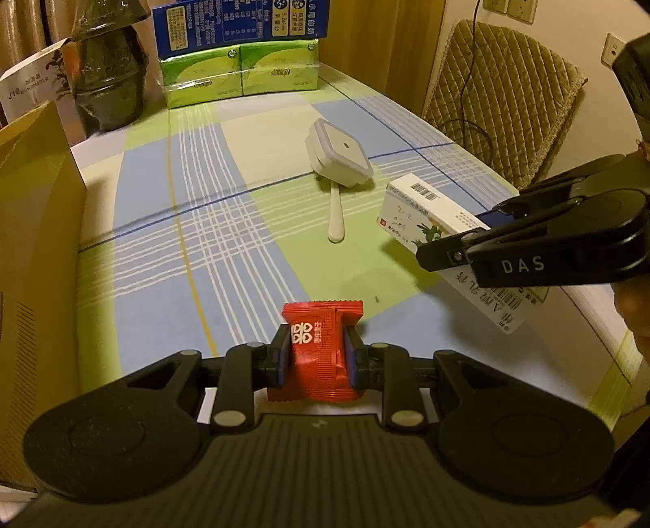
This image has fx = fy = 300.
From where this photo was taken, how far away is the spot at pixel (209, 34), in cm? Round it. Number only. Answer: 35
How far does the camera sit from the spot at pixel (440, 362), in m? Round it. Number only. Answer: 0.09
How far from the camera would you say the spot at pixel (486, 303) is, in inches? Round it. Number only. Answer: 7
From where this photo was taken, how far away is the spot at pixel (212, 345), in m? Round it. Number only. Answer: 0.19
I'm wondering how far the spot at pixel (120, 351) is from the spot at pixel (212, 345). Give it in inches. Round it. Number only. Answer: 3
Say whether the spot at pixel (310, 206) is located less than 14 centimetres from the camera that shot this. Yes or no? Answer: No
